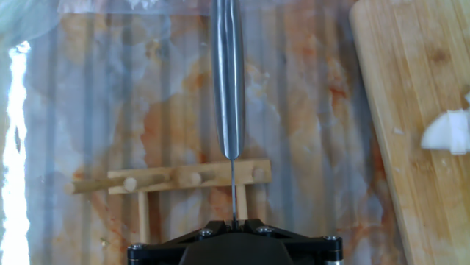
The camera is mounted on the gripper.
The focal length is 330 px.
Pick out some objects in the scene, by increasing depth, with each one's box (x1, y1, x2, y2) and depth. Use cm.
1. wooden rack: [64, 159, 272, 244]; 24.3 cm
2. white food piece: [421, 108, 470, 155]; 29.2 cm
3. wooden cutting board: [350, 0, 470, 265]; 31.1 cm

